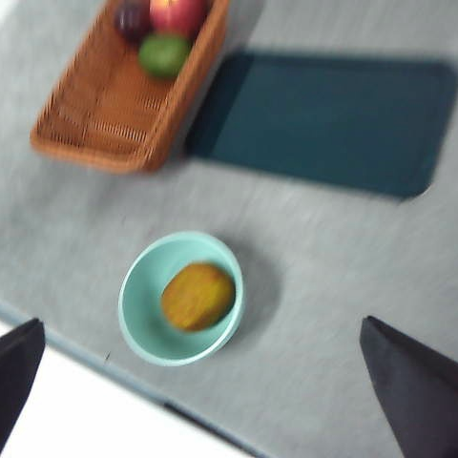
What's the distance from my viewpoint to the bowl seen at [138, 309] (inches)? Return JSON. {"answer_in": 16.3}
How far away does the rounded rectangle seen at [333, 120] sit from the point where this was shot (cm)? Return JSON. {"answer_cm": 44.9}
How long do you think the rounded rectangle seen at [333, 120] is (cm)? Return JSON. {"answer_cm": 26.2}
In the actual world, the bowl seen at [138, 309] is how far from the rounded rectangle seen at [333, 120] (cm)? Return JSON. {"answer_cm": 27.7}
